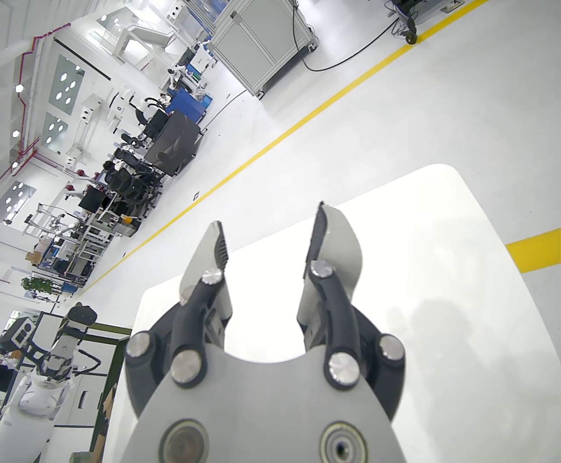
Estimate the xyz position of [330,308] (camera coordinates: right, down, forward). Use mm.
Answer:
(18, 30, 70)

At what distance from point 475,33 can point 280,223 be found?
1565mm

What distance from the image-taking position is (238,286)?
46.1 centimetres

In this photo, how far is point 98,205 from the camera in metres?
3.15

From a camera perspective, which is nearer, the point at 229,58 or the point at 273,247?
the point at 273,247

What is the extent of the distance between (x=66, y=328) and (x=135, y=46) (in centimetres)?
764.8

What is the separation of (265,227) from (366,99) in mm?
1109

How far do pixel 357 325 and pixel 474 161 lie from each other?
1.07 meters

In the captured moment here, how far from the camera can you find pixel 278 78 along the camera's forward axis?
2.69 metres

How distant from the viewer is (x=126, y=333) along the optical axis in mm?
926

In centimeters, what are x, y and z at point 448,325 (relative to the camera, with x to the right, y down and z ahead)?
(18.2, 11.1, 20.5)

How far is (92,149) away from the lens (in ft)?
17.90

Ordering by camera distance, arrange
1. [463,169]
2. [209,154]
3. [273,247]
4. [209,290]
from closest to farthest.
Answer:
[209,290], [273,247], [463,169], [209,154]

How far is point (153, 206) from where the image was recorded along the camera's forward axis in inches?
135.21

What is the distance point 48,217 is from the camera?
166.36 inches

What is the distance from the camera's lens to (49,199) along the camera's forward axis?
4803 millimetres

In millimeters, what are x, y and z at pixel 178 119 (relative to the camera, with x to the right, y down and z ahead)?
(-1397, -1426, 2911)

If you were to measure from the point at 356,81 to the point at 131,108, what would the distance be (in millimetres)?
2786

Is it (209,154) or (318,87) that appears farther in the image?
(209,154)

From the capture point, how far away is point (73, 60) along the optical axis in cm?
481.9

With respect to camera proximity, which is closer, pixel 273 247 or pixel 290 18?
pixel 273 247

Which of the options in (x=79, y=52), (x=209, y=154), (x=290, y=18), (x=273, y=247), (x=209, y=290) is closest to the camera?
(x=209, y=290)

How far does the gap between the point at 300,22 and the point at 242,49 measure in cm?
71.6
